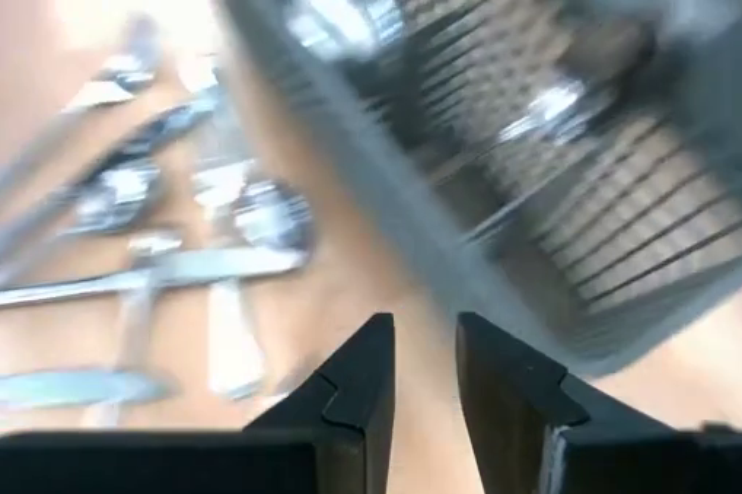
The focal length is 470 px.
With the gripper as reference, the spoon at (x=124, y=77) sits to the left.
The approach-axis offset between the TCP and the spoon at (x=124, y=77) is 28.2 centimeters.
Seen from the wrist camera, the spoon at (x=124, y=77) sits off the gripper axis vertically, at 5.9 centimeters up.
